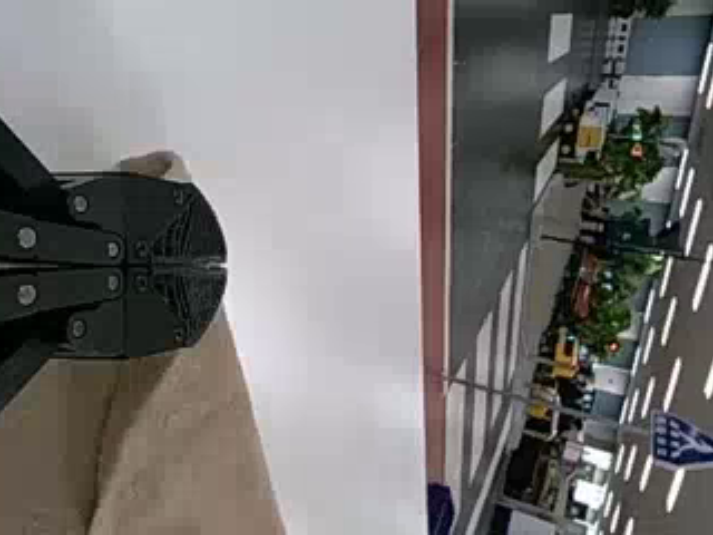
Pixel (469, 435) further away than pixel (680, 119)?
no

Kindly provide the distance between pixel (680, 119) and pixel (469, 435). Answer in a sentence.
That's roughly 11.84 m.

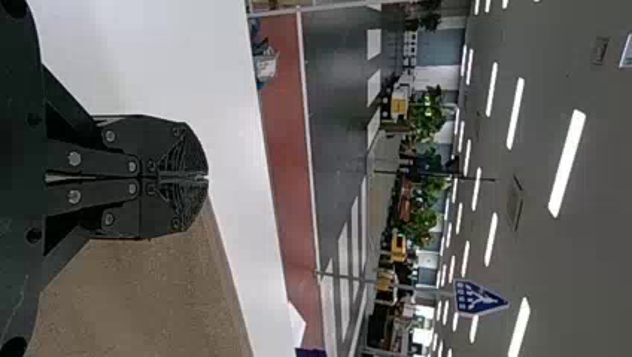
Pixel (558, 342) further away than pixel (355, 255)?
no

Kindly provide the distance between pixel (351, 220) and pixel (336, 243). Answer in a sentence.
That's roughly 1.00 m.

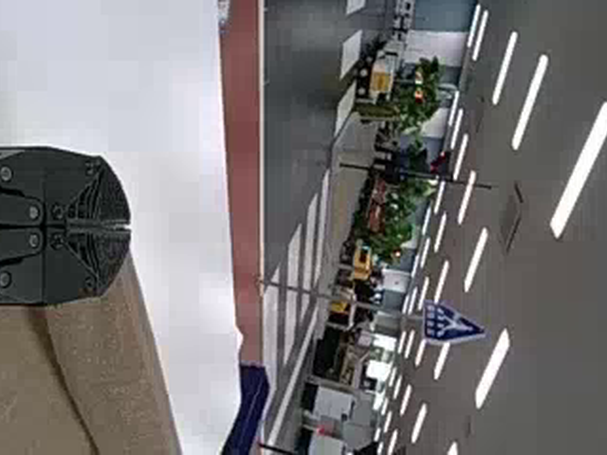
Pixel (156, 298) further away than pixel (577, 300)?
no

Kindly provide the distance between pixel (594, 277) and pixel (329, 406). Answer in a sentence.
That's roughly 7.11 m.

